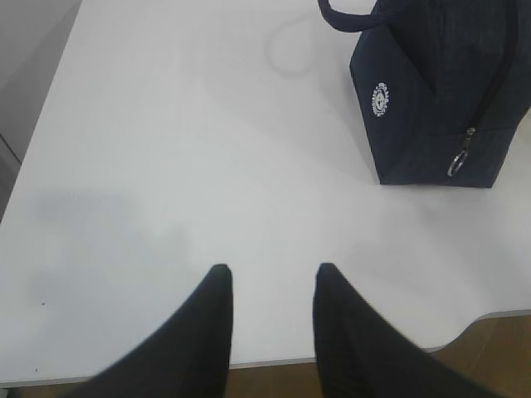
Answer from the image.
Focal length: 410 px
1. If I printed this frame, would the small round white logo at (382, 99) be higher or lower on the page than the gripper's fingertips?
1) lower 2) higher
2)
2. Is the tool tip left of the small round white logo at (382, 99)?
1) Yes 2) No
1)
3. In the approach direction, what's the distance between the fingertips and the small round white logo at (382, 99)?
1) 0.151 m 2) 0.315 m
2)
